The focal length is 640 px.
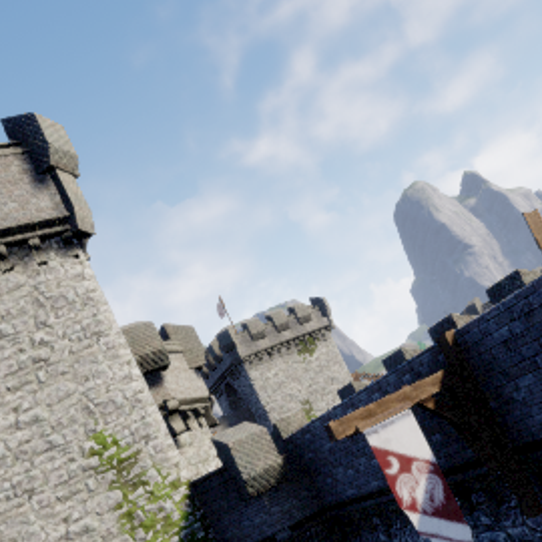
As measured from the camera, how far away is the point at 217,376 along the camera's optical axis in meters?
61.7

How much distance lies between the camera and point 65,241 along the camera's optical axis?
2207 cm

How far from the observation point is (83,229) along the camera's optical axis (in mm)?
22307

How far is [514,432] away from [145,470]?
12110 millimetres

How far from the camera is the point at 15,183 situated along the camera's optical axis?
22.1m

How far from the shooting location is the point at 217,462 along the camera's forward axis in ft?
87.0

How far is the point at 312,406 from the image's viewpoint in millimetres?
57716

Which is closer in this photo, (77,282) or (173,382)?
(77,282)

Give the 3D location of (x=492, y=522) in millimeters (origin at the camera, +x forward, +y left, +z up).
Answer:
(13397, -5069, -5739)

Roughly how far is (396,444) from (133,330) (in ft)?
53.7

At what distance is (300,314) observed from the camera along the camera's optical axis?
60.5m

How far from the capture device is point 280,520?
1886 cm

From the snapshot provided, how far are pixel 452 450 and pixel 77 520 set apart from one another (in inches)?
446

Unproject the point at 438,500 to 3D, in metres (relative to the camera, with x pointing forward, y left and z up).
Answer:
(10.53, -2.96, -4.05)

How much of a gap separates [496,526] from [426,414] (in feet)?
10.1

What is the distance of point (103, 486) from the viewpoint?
19.0 m

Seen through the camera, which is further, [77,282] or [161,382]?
[161,382]

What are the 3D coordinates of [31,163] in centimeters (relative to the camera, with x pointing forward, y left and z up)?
(2265, 741, 310)

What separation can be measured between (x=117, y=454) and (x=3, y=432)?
315 centimetres

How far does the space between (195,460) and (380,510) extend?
9995mm
